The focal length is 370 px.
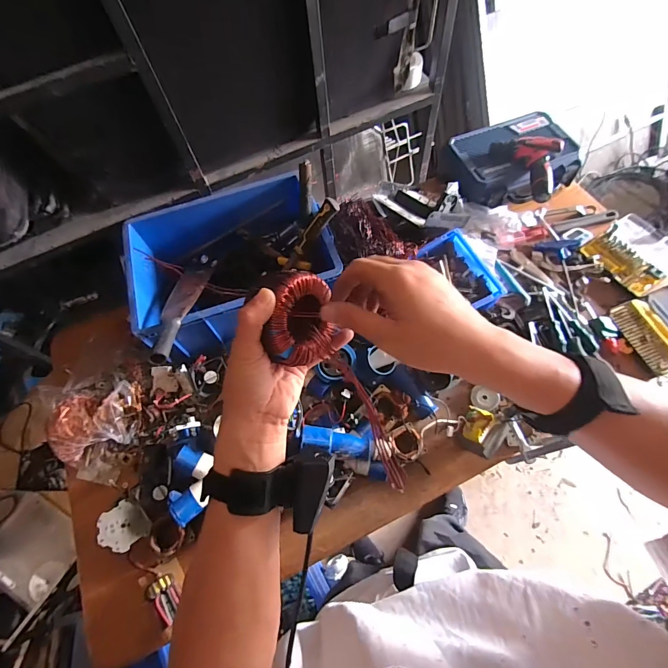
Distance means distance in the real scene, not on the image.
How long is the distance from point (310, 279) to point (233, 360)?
94 millimetres

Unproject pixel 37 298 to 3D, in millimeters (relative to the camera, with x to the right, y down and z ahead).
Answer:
(-1358, -161, 1689)

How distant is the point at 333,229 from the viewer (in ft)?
2.85

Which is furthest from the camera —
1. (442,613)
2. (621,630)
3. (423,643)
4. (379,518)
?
(379,518)

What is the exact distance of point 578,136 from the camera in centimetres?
206.2

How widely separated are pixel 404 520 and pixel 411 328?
132.0cm

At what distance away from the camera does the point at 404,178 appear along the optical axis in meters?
1.59

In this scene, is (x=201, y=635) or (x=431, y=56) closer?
(x=201, y=635)

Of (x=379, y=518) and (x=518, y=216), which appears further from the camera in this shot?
(x=518, y=216)

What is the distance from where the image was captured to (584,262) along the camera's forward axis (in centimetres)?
100.9

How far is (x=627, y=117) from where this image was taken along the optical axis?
6.872 ft

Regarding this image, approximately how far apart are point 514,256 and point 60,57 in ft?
3.95

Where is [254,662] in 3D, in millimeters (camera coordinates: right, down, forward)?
(-66, 273, 306)

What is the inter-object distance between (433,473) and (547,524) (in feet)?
3.03

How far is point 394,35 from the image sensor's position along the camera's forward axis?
94.6cm

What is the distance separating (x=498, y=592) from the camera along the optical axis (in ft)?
1.26

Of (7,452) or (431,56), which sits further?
(7,452)

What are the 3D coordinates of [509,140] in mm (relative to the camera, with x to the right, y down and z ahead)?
(513, -566, 1075)

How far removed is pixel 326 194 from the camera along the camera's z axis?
1.22 meters

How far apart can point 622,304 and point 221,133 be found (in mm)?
1134

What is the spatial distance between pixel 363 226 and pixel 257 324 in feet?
2.07

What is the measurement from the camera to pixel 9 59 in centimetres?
76.8

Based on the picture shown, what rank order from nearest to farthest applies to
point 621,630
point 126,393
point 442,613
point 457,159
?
1. point 621,630
2. point 442,613
3. point 126,393
4. point 457,159
